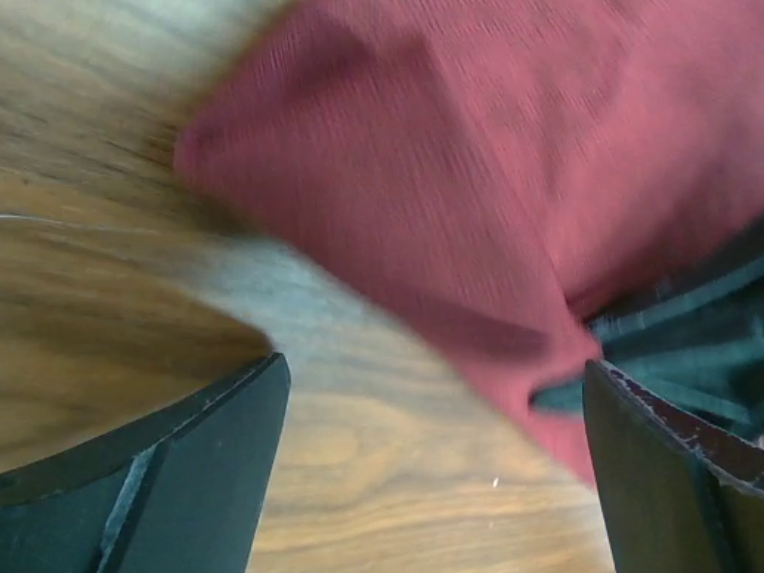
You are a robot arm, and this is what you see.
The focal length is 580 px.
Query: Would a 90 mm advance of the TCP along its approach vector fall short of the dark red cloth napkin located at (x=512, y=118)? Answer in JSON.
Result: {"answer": false}
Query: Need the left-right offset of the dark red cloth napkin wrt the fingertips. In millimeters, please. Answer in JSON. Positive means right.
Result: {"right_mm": 22}
